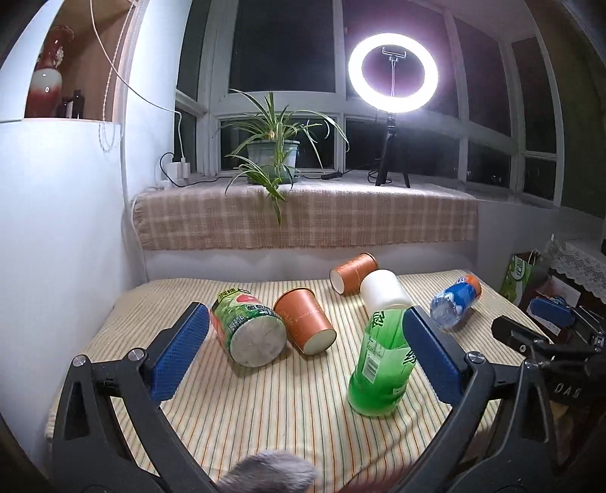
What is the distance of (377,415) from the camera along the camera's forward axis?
195 millimetres

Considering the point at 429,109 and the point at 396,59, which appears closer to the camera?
the point at 396,59

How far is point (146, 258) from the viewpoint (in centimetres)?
50.2

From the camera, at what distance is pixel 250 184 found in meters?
0.55

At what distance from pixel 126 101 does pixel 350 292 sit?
0.70 m

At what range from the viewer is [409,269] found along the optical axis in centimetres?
57.0

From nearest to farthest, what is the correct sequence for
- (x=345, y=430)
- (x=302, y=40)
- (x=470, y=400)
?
(x=470, y=400) < (x=345, y=430) < (x=302, y=40)

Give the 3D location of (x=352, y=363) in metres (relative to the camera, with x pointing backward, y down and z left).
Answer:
(-0.282, 0.168, -0.067)

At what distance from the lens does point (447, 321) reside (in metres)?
0.31

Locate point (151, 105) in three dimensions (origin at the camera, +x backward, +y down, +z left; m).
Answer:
(-0.495, -0.395, 0.450)

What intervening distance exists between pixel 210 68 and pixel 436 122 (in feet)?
4.51

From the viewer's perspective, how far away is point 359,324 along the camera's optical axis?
0.36 metres

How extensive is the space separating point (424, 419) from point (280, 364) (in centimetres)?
20.0

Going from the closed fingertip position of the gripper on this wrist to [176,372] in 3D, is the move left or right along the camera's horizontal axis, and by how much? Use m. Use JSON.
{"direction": "left", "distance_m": 0.048}

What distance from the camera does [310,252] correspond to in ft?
1.76

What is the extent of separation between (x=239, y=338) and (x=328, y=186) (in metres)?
0.38

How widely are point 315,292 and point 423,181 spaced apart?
1.18 metres

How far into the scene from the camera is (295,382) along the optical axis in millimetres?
252

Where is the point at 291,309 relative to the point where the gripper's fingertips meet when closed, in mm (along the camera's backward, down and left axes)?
(-185, 62, 16)

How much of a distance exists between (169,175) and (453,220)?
2.782 feet

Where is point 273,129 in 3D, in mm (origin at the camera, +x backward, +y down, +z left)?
(-563, -289, 78)

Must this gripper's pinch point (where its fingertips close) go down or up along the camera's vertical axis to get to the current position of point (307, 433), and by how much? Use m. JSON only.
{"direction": "down", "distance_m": 0.166}

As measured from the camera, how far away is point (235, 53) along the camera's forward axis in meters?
0.96

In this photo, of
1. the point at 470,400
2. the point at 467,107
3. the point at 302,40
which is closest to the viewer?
the point at 470,400

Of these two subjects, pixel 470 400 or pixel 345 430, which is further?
pixel 345 430

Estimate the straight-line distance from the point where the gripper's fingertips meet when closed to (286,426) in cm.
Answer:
17.4

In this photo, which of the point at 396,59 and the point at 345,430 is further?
the point at 396,59
